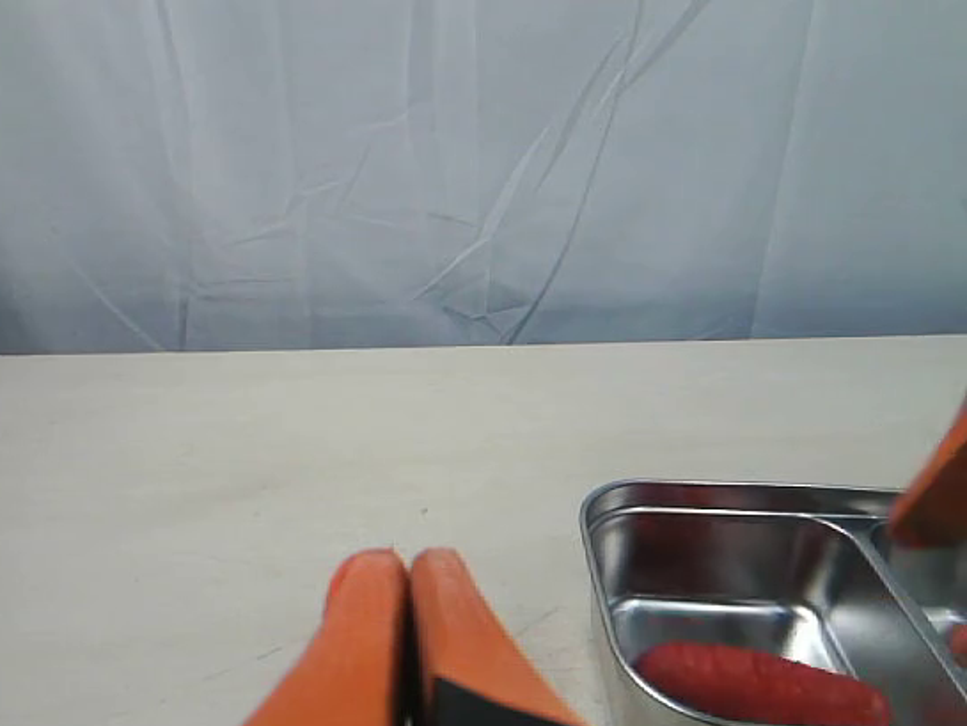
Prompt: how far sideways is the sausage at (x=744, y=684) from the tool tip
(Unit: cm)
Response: Approximately 13.4 centimetres right.

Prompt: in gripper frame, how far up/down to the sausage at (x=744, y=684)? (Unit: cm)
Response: Shift 15.7 centimetres down.

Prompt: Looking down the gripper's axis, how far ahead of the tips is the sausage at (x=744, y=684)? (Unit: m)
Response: Roughly 0.181 metres ahead of the tips.

